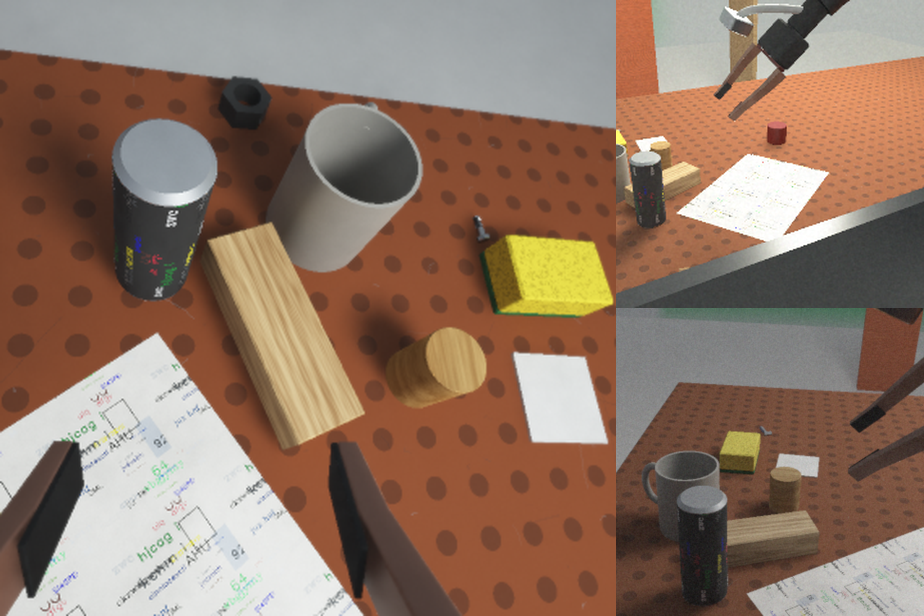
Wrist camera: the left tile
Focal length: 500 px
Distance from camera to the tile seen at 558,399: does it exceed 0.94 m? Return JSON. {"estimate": false}
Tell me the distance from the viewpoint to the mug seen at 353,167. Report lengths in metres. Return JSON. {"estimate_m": 0.406}
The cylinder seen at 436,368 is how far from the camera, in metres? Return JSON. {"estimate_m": 0.343}
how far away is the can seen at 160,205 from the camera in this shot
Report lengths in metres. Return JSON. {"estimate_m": 0.235}
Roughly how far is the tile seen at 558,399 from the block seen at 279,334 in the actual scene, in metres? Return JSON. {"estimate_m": 0.251}
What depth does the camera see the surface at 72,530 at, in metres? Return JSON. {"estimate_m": 0.281}
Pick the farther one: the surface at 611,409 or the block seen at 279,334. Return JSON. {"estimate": "surface at 611,409"}
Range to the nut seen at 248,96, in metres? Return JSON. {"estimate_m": 0.440}
